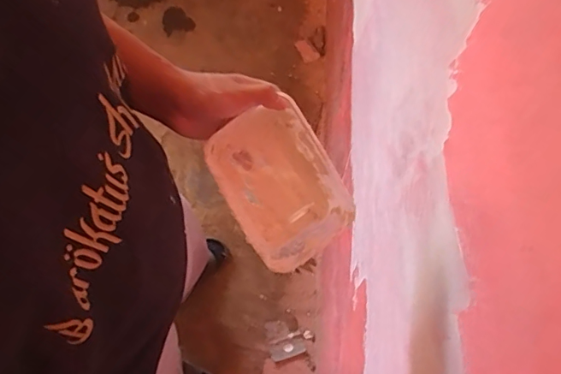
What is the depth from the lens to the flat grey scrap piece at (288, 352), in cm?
143.6
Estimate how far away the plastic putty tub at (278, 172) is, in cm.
55.9
